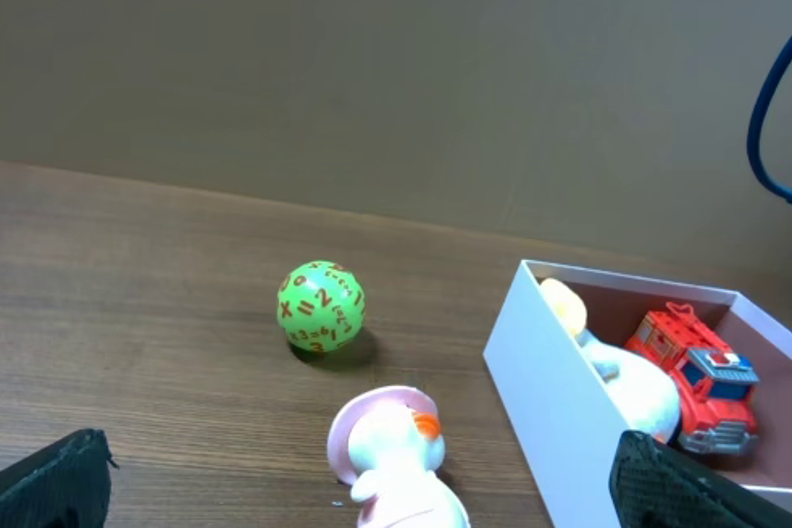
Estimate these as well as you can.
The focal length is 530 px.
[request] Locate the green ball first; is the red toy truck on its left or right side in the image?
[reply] right
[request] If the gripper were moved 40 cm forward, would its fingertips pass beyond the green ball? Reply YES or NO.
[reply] YES
